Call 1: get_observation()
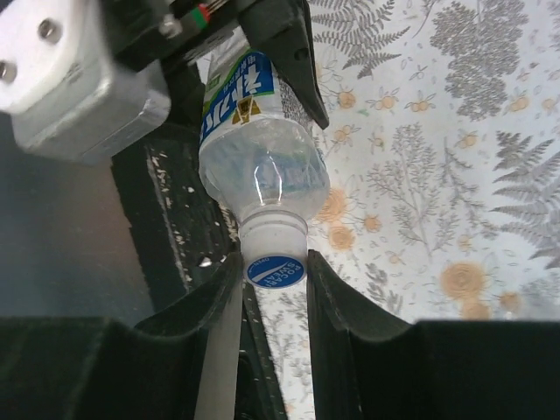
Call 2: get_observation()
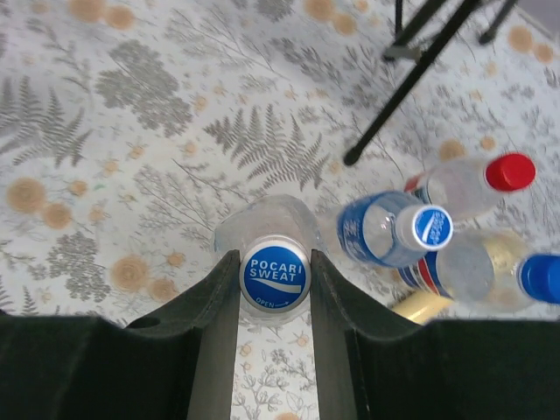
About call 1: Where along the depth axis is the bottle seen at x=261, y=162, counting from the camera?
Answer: Approx. 15.9 cm.
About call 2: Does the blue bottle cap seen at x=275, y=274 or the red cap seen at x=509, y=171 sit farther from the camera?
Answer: The red cap.
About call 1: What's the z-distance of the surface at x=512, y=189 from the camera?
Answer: Approx. 35.8 cm.
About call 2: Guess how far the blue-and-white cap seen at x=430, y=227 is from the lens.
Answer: Approx. 22.0 cm.
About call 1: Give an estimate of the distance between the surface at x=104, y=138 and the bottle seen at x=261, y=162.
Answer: Approx. 7.1 cm.
